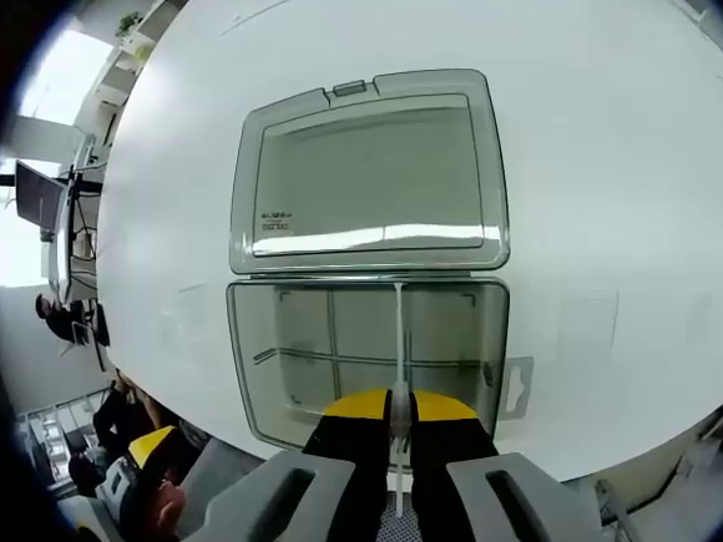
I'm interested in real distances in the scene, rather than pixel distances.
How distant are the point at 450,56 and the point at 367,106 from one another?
92 millimetres

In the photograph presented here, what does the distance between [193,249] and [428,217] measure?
0.752ft

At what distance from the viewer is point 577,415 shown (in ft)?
0.410

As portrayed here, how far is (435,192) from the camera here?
135mm

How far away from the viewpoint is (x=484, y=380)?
14.9 cm

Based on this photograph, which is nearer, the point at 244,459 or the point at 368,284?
the point at 368,284

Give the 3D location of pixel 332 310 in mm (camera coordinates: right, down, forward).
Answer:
(-21, 28, 181)

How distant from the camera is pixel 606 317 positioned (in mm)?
120

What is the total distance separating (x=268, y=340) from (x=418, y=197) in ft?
0.483

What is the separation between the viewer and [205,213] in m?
0.223

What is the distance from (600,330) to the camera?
122mm

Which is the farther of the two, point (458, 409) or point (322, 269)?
point (322, 269)

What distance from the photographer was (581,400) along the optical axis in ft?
0.410

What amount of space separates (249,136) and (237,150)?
0.210ft

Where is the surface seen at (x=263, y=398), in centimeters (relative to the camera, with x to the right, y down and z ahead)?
(-7.6, 9.4, 17.1)

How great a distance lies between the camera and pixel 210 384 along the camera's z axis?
0.233m

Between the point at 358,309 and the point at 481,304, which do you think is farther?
the point at 358,309
